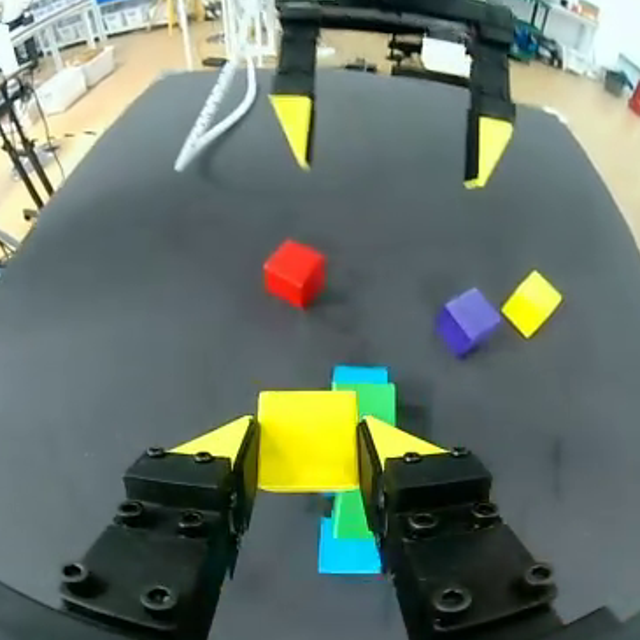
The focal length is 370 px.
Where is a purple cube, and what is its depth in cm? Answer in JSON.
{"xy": [469, 318], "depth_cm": 22.7}
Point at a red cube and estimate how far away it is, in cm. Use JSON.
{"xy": [297, 265], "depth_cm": 24.6}
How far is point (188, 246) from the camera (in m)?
0.291
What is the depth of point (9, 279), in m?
0.265
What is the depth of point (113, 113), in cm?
194.9
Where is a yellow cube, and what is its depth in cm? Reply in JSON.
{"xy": [533, 300], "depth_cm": 23.5}
